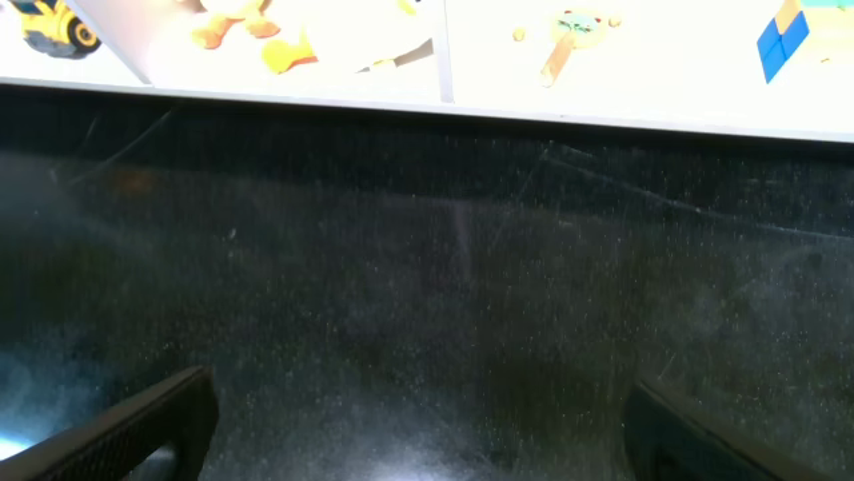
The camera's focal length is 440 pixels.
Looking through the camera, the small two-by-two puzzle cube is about 30 cm away.
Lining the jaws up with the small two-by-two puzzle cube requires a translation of 26 cm to the right and 6 cm up.
